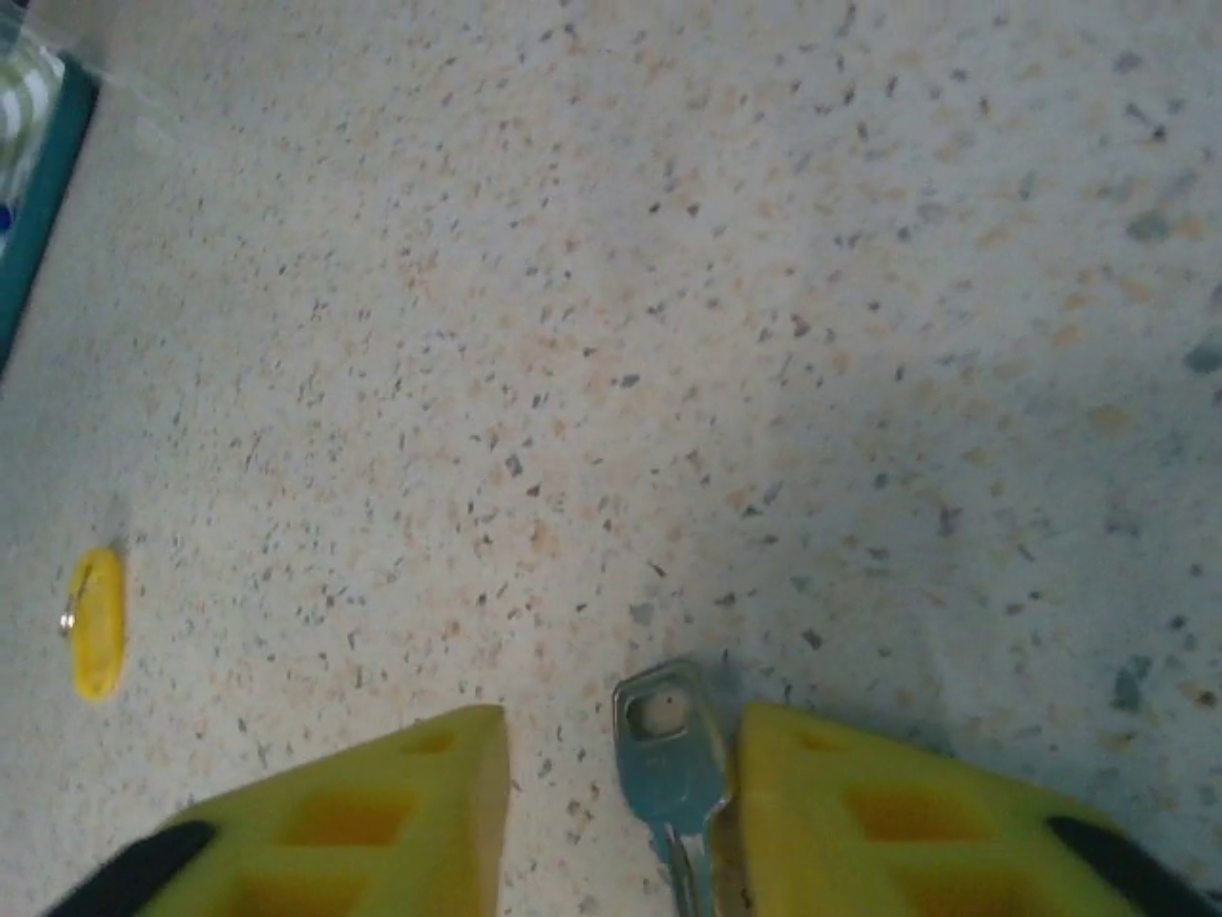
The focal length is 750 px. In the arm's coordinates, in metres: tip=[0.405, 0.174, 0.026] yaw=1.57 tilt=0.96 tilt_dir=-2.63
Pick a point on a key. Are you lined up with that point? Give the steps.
Key: at (673, 759)
Spot straight below the gripper: (671, 742)
Offset right in the image ≈ 0.000 m
Offset up in the image ≈ -0.003 m
Image right, in the arm's axes = (cos(yaw), sin(yaw)) = (cos(1.57), sin(1.57)) = (0.001, 1.000)
Image up, in the arm's axes = (-sin(yaw), cos(yaw)) = (-1.000, 0.001)
Move = offset right · image right + offset up · image up = 0.000 · (0.001, 1.000) + (-0.003) · (-1.000, 0.001) = (0.003, 0.000) m
Goal = tip + move = (0.405, 0.174) + (0.003, 0.000) = (0.408, 0.174) m
Length of the move = √(0.003² + 0.000²) = 0.003 m
Lined up (within 0.02 m)? 0.003 < 0.02, so yes
